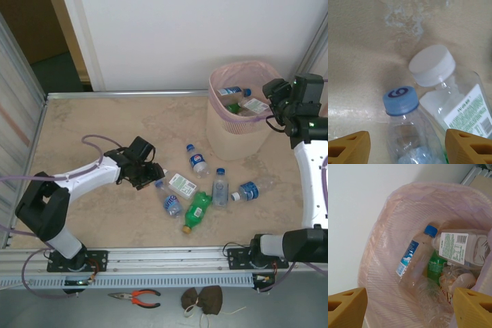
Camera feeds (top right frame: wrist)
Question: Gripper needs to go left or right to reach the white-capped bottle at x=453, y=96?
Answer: right

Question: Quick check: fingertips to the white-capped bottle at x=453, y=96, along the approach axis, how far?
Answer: Around 5.3 centimetres to go.

